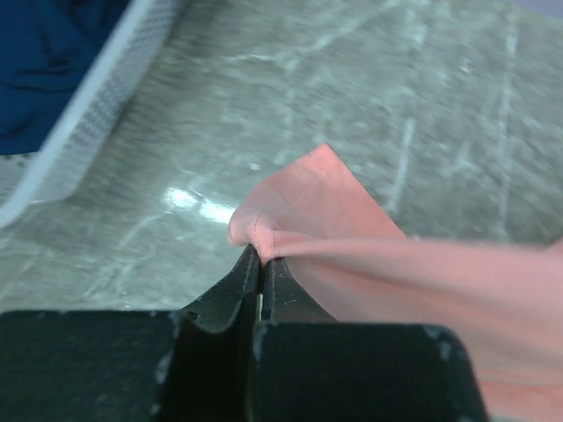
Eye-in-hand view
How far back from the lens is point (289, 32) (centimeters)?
around 37.2 centimeters

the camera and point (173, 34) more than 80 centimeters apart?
no

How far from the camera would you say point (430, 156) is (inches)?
around 13.9 inches

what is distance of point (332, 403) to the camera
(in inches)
around 1.2 inches

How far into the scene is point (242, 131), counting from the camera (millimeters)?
around 357 millimeters

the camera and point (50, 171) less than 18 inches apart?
yes

